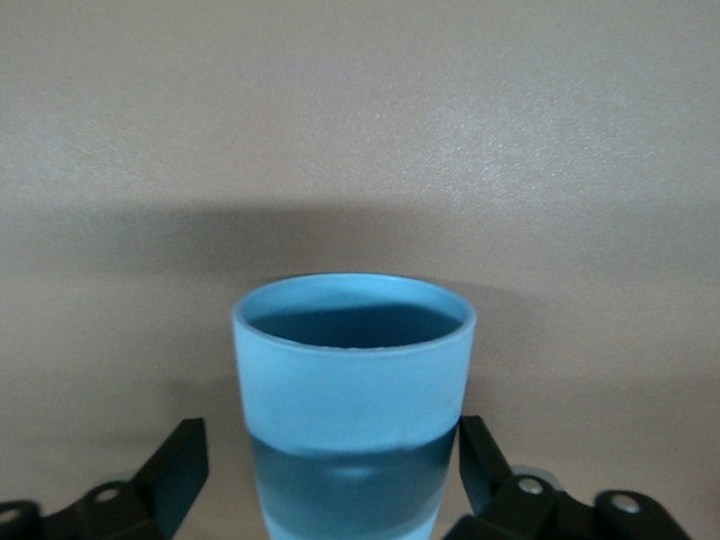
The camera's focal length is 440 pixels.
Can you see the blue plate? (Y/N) N
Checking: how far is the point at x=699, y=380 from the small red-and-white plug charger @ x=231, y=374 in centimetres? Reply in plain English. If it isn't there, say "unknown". unknown
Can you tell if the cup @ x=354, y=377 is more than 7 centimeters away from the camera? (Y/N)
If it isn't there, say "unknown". Y
